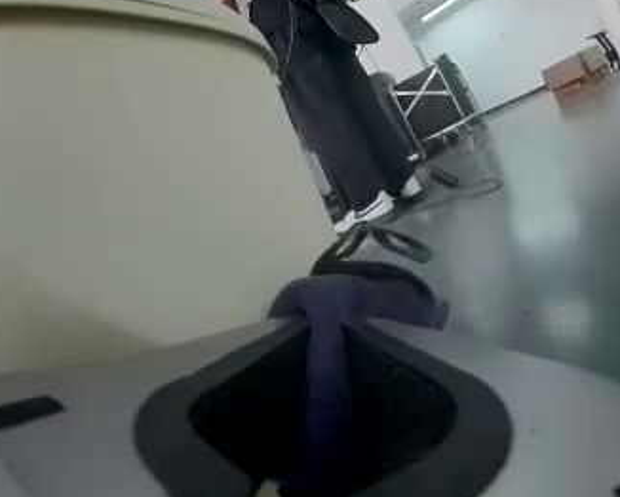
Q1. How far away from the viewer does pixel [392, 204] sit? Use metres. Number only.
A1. 1.224

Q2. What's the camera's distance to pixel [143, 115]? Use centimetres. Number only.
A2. 10.3

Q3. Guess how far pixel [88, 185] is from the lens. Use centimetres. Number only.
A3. 8.8

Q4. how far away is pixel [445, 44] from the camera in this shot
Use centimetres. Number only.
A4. 410.9

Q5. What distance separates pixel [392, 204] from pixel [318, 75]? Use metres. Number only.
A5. 0.644

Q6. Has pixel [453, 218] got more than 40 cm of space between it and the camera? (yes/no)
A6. yes

